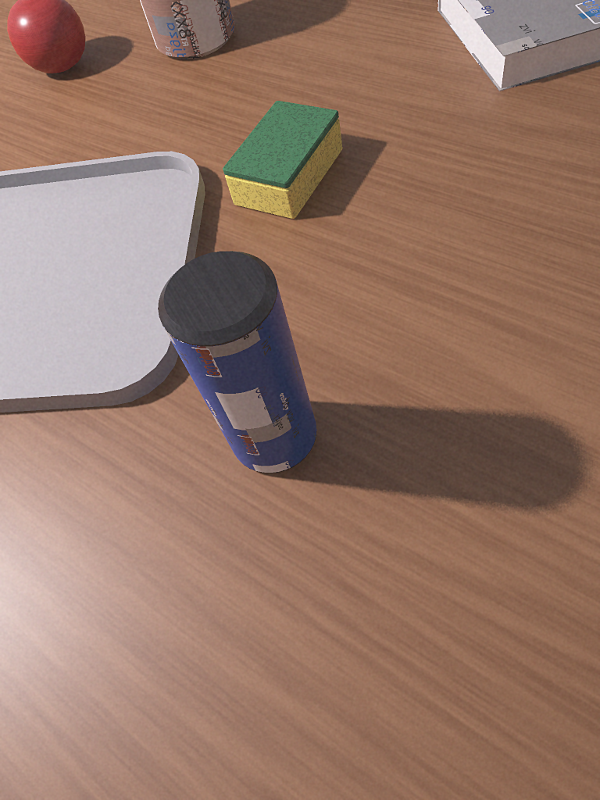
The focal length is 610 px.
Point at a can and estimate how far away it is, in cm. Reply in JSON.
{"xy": [241, 356], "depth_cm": 25.9}
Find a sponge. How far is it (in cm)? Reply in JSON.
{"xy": [284, 158], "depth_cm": 45.4}
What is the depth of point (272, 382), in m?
0.284
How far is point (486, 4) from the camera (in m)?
0.530
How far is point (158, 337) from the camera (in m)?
0.425
